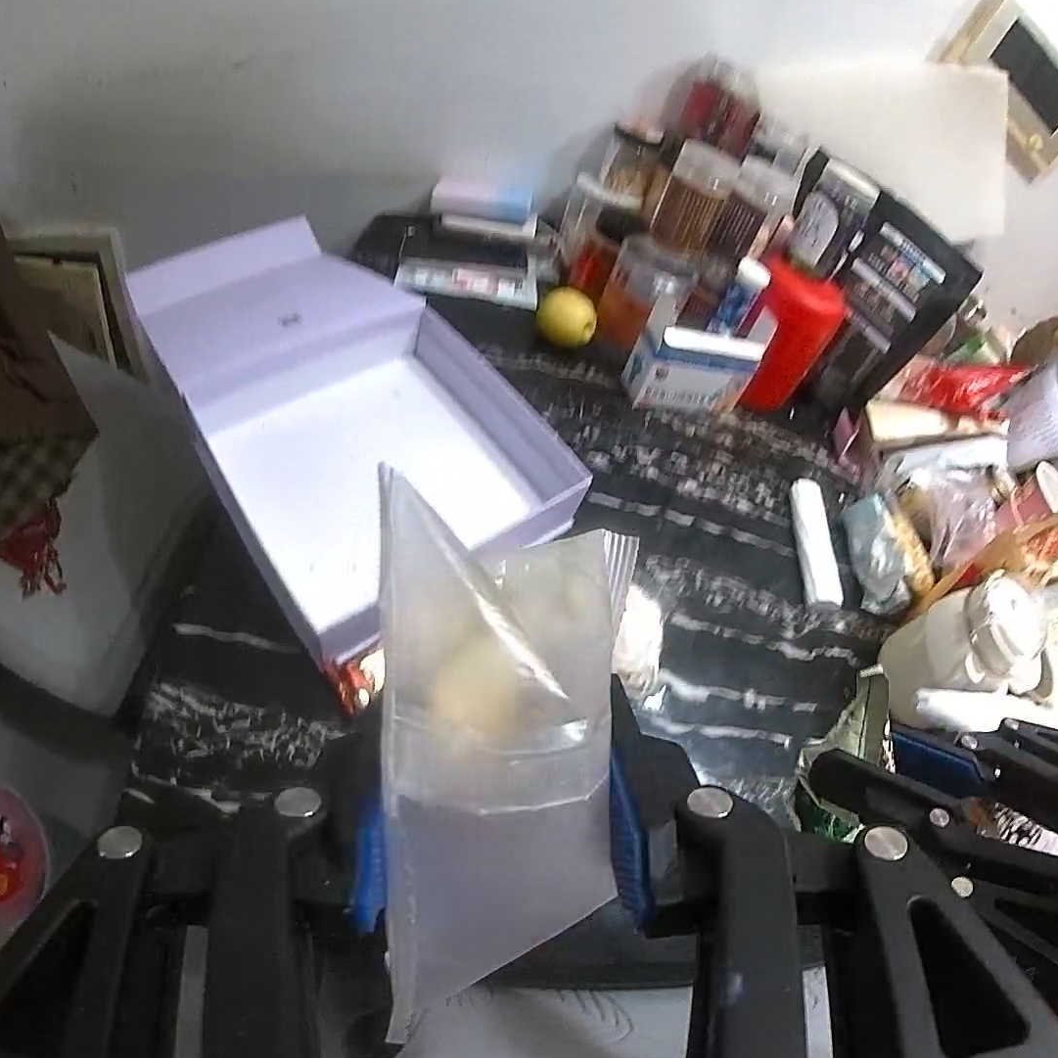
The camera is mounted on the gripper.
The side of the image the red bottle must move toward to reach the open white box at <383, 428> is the left.
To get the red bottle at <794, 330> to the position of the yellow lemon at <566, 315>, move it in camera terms 21.9 cm to the left, 1.2 cm up and 4.1 cm forward.
